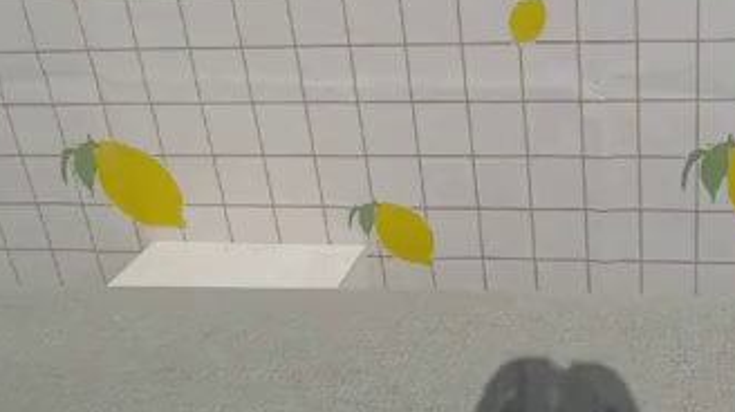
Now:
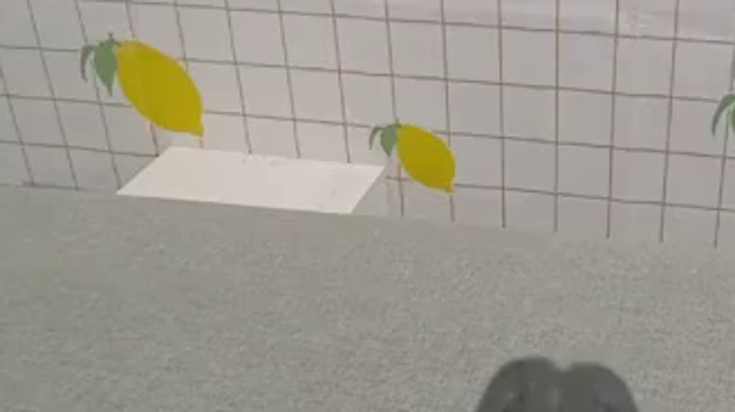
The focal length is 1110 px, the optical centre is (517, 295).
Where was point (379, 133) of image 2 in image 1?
[358, 213]
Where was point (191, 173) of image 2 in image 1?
[175, 265]
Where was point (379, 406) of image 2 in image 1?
out of view
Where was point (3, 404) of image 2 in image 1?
out of view
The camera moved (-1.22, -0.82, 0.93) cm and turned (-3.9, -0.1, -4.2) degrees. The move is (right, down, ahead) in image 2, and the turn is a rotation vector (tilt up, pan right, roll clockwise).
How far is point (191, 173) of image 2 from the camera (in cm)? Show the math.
Same point in image 1: (175, 265)
Lens distortion: small
Without the rotation = (175, 265) rotated by (3.9, 0.1, 4.2) degrees = (181, 164)
Disparity in x = 181 − 191 = -10 px
Pixels from centre = 181 − 517 = -336 px
Depth = (focal length × move right − pixels from centre × move ahead) ÷ disparity = (1110 × (-1.22) − (-336) × 0.93) ÷ (-10) = (-1354.2 − (-312.48)) ÷ (-10) = -1041.72 ÷ (-10) = 104.2 cm
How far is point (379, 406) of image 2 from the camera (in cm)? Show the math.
Same point in image 1: out of view, so can't triangulate
Depth by eye ≈ 35.1 cm
